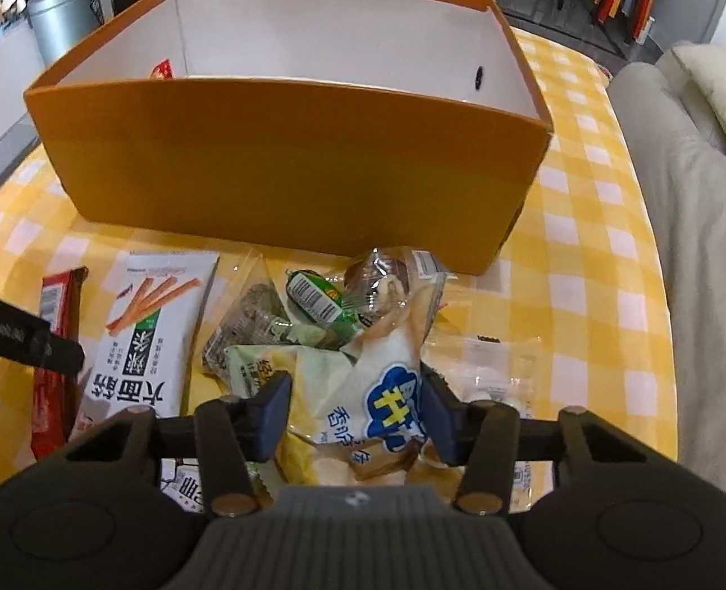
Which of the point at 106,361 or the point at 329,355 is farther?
the point at 106,361

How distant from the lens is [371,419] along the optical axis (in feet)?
0.421

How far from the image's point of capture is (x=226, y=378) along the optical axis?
19.1cm

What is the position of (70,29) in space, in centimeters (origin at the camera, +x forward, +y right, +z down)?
(86.3, -90.2, -81.0)

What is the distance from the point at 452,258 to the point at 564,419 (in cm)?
17.1

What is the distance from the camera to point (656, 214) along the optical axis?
0.498 m

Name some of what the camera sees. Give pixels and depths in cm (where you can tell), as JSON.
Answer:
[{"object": "white stick-snack packet", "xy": [146, 344], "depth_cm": 20.6}, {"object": "red bar", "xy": [49, 399], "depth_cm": 17.7}, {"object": "orange box", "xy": [279, 158], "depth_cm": 20.0}, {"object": "small clear packet", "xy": [488, 371]}]

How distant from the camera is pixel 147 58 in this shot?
292 millimetres

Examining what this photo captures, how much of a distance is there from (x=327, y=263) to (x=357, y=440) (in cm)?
14.6

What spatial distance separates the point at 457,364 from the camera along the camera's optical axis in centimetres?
22.6

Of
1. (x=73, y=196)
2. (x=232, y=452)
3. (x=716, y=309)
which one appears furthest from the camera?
(x=716, y=309)

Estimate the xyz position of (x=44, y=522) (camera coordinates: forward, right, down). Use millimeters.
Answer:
(42, -47, 34)

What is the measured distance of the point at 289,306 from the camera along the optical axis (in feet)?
0.752

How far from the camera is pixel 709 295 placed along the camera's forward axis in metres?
0.367

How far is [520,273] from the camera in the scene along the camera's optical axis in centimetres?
26.5

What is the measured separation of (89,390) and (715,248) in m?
0.620

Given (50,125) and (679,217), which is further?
(679,217)

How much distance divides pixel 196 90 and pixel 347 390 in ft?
0.489
